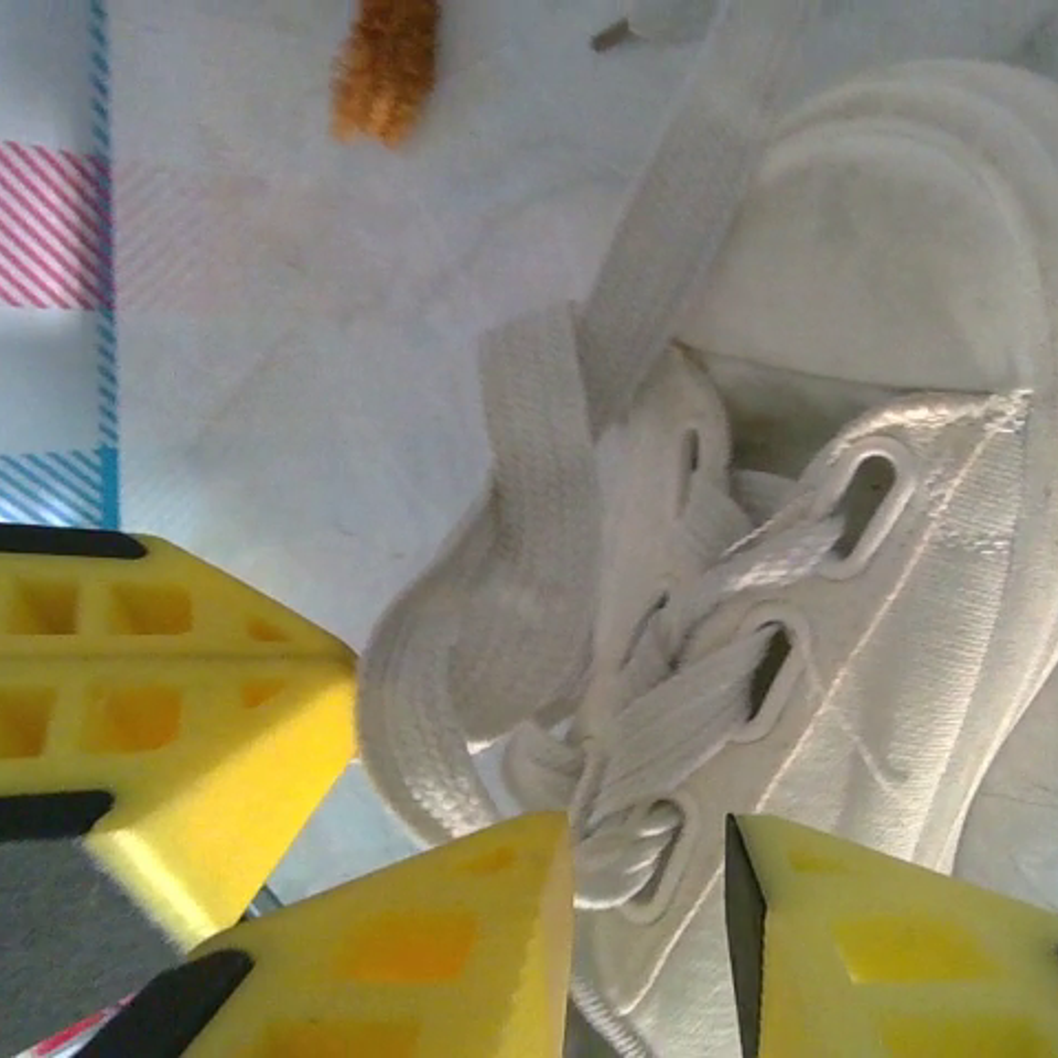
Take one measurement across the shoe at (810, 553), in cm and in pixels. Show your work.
True size ≈ 10.7 cm
Opposite edges: (483, 376), (1043, 680)
Apparent size = √((1043 - 483)² + (680 - 376)²) = 637 px
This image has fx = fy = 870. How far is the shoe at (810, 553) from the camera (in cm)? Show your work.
Distance from the camera = focal length · true size / apparent size = 870 · 10.7 / 637 = 14.6 cm
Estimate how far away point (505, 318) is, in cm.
26.2
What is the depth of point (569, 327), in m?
0.147
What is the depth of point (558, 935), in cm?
8.3
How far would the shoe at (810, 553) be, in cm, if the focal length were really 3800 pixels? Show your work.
Distance from the camera = focal length · true size / apparent size = 3800 · 10.7 / 637 = 63.8 cm
